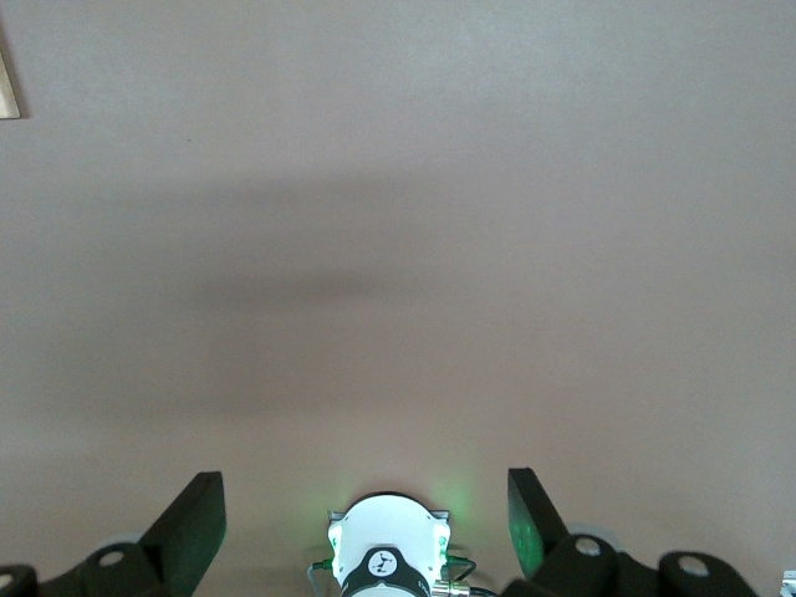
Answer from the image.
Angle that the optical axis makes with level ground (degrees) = 68
